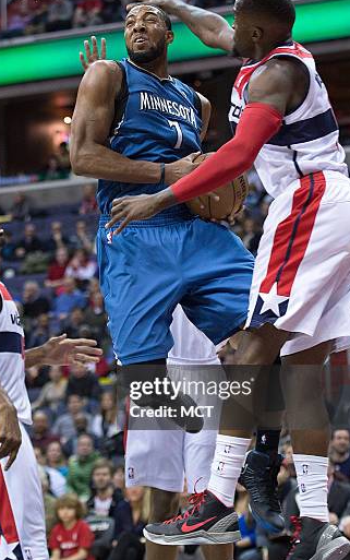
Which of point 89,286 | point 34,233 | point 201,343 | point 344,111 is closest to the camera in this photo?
point 201,343

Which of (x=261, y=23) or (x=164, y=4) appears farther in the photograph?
(x=164, y=4)

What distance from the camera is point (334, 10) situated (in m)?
20.2

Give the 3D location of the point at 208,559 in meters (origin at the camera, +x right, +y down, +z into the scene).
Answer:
(0.16, 1.36, 5.60)

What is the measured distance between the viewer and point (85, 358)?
21.4 feet

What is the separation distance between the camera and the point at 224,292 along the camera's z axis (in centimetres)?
546

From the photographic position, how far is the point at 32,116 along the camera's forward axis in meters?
27.5

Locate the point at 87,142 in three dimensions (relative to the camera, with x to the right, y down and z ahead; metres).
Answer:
(-0.41, -0.64, 5.38)

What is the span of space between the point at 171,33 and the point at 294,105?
3.75 feet

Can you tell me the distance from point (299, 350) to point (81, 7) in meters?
18.5

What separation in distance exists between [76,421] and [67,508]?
301 cm

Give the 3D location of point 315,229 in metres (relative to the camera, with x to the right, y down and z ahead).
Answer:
(0.59, -0.21, 4.80)

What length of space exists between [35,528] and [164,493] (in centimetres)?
88

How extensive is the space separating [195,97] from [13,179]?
60.0ft

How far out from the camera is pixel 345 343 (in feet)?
16.4

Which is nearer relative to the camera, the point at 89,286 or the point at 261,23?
the point at 261,23

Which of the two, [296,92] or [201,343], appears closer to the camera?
[296,92]

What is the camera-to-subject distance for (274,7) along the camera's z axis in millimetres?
4875

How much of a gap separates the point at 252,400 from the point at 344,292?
63 centimetres

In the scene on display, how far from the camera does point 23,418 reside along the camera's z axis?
20.9 feet

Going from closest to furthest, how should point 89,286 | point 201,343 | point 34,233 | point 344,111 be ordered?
point 201,343 → point 89,286 → point 34,233 → point 344,111

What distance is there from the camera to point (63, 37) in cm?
2201

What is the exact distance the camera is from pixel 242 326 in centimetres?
545
